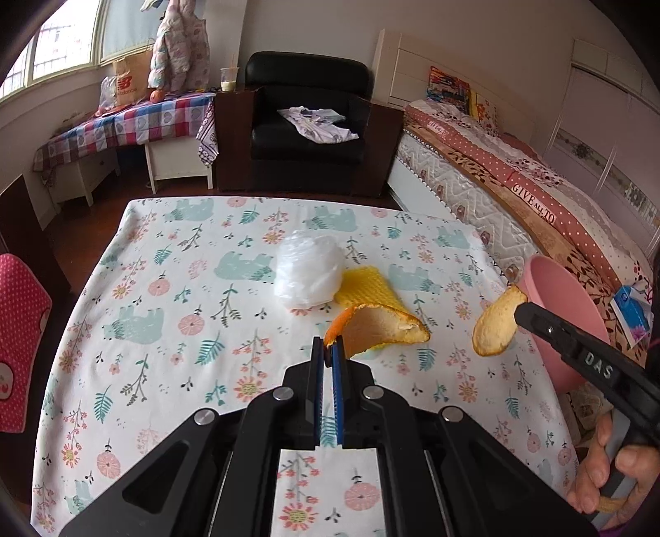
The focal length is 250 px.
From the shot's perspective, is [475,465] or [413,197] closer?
[475,465]

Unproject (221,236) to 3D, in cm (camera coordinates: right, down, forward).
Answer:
(-11.8, -4.9, 26.2)

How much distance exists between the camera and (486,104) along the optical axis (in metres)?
1.374

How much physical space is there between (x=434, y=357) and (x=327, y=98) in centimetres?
163.1

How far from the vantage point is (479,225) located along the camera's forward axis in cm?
73.4

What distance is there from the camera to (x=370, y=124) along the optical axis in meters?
1.057

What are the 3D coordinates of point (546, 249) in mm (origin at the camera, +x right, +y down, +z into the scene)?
(564, -81, 475)

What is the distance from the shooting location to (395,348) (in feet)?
0.674

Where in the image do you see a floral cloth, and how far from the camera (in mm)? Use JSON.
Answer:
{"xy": [165, 289], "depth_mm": 204}

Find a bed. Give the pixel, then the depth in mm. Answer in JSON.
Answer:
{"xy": [536, 182], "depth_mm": 561}

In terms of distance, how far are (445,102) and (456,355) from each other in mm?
1873

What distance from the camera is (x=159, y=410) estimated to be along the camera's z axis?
13.4 cm

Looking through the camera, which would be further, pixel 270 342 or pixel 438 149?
pixel 438 149

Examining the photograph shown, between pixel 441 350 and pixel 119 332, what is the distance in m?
0.288

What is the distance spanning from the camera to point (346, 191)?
1.318m

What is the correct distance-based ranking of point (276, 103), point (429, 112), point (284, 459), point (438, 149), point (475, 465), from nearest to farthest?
point (475, 465) → point (284, 459) → point (438, 149) → point (429, 112) → point (276, 103)

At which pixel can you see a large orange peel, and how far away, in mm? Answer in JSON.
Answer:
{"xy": [382, 331], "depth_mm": 144}

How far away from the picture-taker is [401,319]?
0.141 m

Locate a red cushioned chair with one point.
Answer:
(21, 343)

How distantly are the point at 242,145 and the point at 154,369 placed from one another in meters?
1.161

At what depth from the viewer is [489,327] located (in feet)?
0.572

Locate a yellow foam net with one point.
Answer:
(367, 289)

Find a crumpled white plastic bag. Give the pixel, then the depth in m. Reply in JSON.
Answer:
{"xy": [307, 275], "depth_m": 0.193}
